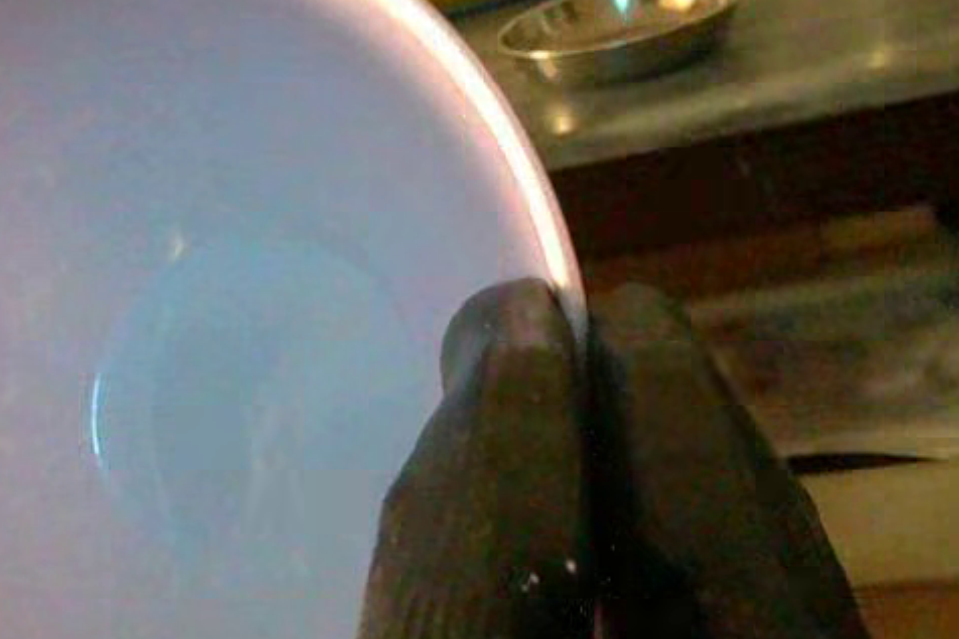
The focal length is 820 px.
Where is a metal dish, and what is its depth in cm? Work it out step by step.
Position in the image: (633, 15)
Edges: (501, 51), (731, 8)
Span in the image = √((731 − 501)² + (51 − 8)²) = 234 px
Physical span ≈ 14.1 cm
Depth = focal length × physical span / span in the image = 820 × 14.1 / 234 = 49.4 cm
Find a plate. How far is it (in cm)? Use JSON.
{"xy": [190, 178], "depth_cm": 13.5}
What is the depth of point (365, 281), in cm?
12.9
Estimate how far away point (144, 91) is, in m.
0.127
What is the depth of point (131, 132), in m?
0.132
